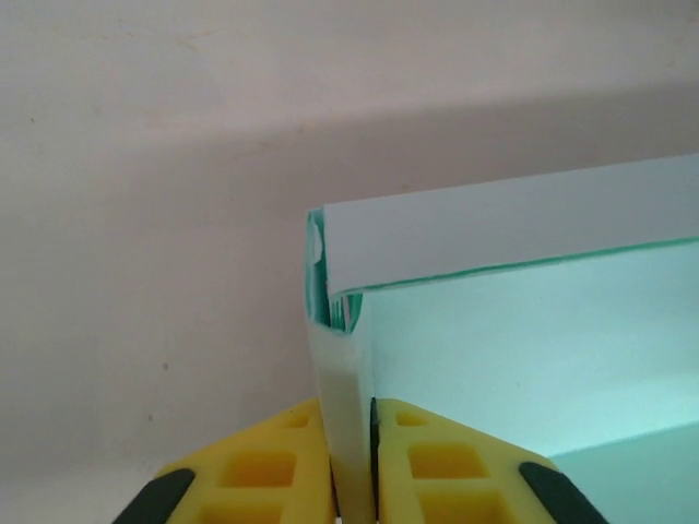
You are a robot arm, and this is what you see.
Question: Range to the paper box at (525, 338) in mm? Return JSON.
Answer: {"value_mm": 145}

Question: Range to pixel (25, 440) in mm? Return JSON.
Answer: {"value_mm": 131}

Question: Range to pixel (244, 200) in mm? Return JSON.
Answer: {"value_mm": 146}

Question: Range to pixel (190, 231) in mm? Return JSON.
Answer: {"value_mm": 144}

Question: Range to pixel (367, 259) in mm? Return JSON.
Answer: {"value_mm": 68}

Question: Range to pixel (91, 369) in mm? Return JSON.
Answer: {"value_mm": 135}

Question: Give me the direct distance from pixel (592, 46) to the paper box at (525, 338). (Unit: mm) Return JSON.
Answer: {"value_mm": 115}

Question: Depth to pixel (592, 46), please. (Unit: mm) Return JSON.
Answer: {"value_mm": 163}

